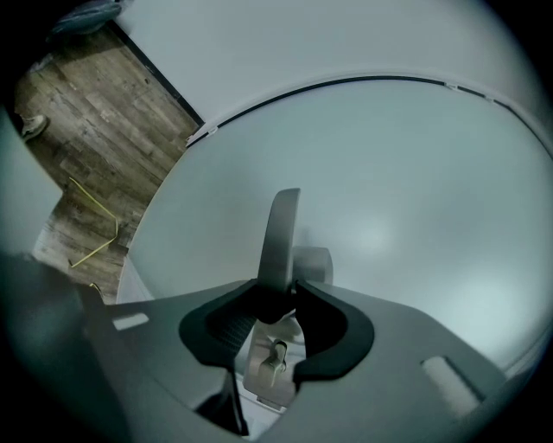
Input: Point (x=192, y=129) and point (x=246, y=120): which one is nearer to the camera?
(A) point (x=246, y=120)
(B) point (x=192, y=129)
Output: (A)
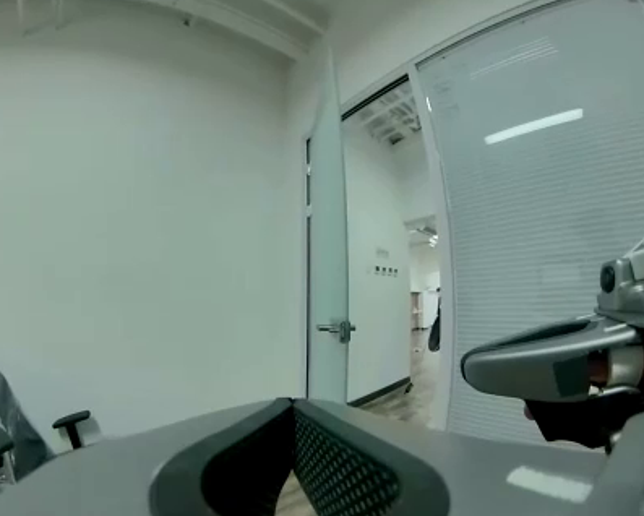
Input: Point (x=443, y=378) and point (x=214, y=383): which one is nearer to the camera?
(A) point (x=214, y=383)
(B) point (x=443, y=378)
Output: (B)
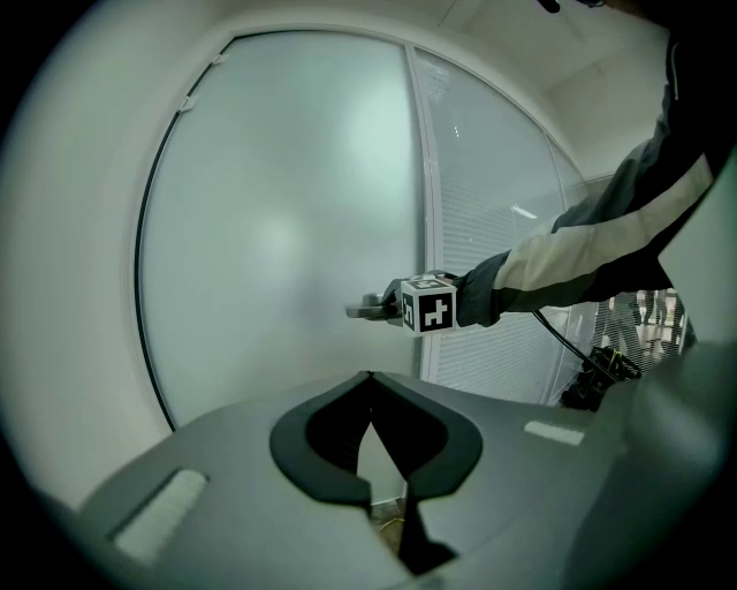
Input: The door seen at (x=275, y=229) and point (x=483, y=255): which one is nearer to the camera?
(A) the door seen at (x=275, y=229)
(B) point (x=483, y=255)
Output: (A)
